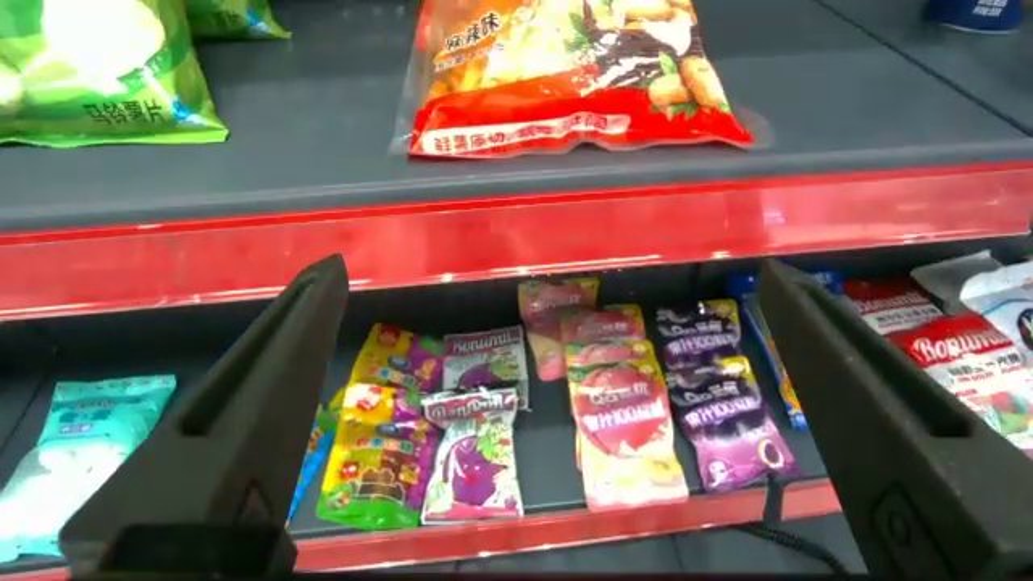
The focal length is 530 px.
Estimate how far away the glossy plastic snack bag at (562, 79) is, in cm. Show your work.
True size: about 15.8 cm
Edge pixels: (415, 79), (719, 79)
Size in the image = 719 - 415 = 304 px
Depth = focal length * true size / size in the image = 530 * 15.8 / 304 = 27.5 cm
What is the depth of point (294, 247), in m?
0.254
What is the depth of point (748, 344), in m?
0.687
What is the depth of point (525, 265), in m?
0.264
